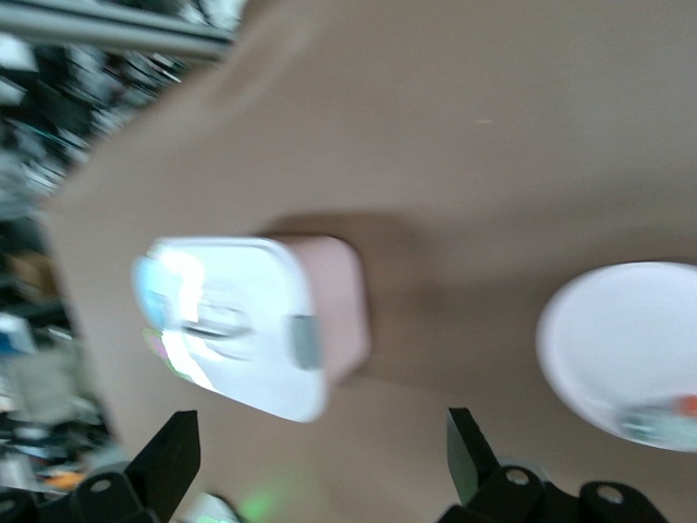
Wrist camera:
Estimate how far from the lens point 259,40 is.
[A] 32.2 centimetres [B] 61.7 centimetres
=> B
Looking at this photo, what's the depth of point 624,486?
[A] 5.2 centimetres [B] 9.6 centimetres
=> B
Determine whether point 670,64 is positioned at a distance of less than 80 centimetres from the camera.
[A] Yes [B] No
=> A
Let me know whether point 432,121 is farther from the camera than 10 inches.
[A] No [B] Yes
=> B
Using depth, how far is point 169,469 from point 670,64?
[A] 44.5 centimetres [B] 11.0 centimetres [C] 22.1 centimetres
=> A
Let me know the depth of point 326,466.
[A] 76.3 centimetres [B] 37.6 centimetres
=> A
